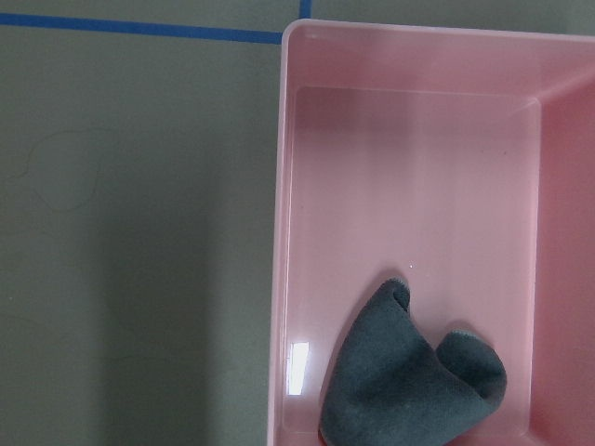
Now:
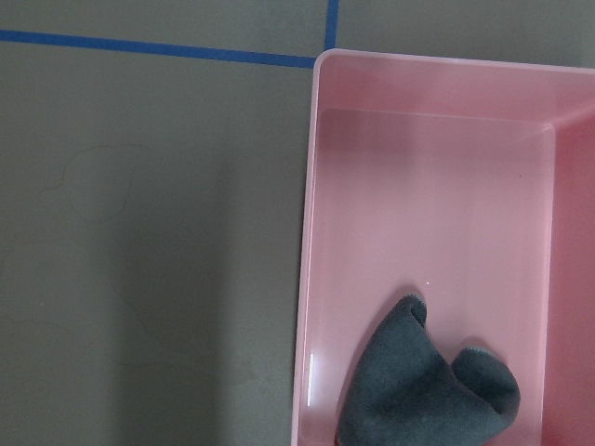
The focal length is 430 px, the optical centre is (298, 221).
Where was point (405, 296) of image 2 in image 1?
[388, 280]
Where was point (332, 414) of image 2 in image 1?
[315, 403]
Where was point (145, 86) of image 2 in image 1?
[110, 66]
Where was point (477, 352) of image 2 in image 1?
[462, 336]
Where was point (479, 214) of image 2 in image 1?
[463, 193]
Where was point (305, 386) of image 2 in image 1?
[286, 375]
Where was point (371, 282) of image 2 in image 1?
[352, 267]
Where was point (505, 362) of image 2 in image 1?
[491, 345]
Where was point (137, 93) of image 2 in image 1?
[101, 73]
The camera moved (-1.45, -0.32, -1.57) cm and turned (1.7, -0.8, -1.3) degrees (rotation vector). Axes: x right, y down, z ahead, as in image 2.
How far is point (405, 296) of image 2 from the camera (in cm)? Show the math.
In image 1: (388, 280)
Lens distortion: small
With the camera's turn undone = (388, 280) rotated by (-1.7, 0.8, 1.3) degrees = (393, 295)
Parallax in x = 393 - 405 = -12 px
Pixels from centre = 393 - 298 = 95 px
Depth = (focal length × move right - pixels from centre × move ahead) / parallax = (430 × (-1.45) - 95 × (-1.57)) / (-12) = (-623.5 - (-149.15)) / (-12) = -474.35 / (-12) = 39.5 cm
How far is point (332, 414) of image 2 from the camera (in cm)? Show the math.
In image 1: (315, 403)
Lens distortion: small
With the camera's turn undone = (315, 403) rotated by (-1.7, 0.8, 1.3) degrees = (317, 419)
Parallax in x = 317 - 332 = -15 px
Pixels from centre = 317 - 298 = 19 px
Depth = (focal length × move right - pixels from centre × move ahead) / parallax = (430 × (-1.45) - 19 × (-1.57)) / (-15) = (-623.5 - (-29.83)) / (-15) = -593.67 / (-15) = 39.6 cm
